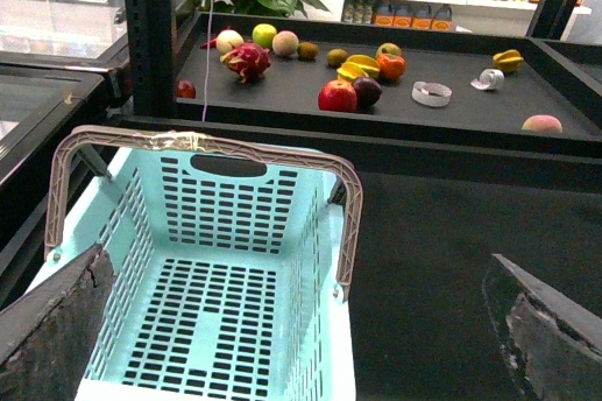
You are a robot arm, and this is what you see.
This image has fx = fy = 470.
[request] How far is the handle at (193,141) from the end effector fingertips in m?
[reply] 0.320
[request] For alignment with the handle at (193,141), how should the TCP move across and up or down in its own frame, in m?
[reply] 0.058 left; 0.113 down
